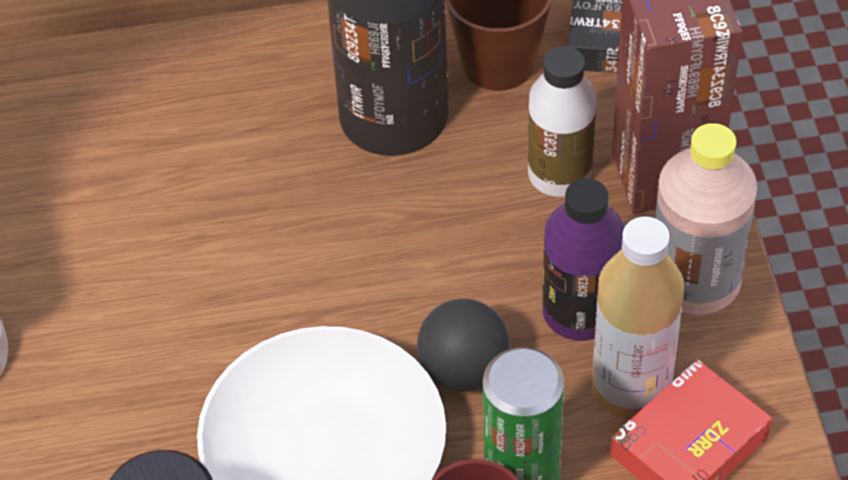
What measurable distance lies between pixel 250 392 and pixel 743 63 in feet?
3.83

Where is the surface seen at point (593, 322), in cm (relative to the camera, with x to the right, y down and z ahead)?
(12.3, 6.0, 150.3)

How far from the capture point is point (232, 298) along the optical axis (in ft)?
5.10

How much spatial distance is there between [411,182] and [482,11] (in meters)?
0.16

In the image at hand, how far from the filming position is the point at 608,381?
145.3 centimetres

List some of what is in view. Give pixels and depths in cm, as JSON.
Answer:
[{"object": "box", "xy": [691, 430], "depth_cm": 144.1}, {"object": "cup", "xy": [498, 48], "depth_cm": 160.9}]

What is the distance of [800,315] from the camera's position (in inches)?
89.13

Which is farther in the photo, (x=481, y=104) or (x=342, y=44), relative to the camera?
(x=481, y=104)

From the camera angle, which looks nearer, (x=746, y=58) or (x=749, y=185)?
(x=749, y=185)

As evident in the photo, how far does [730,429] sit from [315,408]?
0.973ft

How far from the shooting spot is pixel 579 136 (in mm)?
1545

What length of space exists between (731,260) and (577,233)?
12.7 centimetres

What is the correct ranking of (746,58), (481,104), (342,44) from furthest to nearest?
(746,58) → (481,104) → (342,44)

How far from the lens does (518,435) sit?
135.4 cm

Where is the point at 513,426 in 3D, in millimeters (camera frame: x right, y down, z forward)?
(58, 122, 1346)

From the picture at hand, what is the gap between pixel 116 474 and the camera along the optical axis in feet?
4.40

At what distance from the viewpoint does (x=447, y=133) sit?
5.383ft

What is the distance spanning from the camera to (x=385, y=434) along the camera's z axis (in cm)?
147.4
